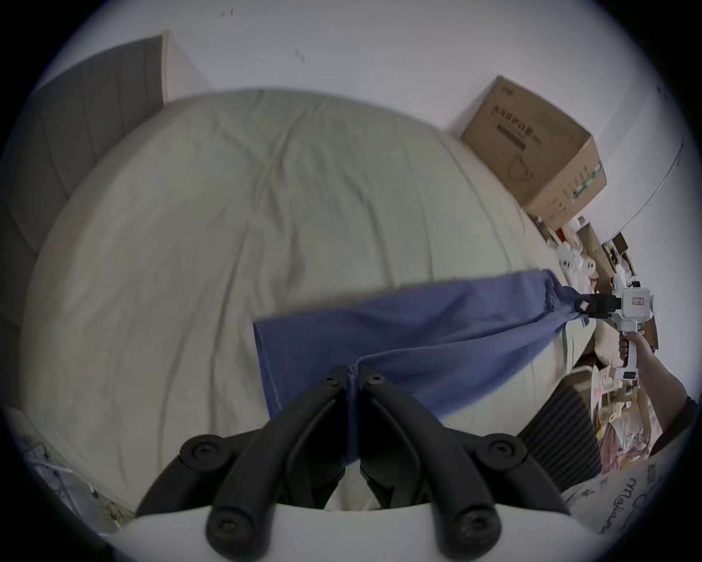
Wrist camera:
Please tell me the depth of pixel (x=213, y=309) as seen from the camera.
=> approx. 16.9 cm
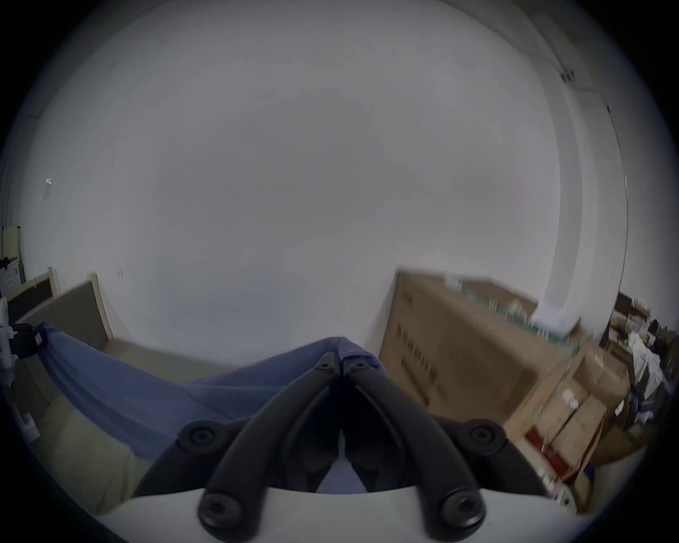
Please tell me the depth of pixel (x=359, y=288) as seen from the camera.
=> approx. 73.9 cm
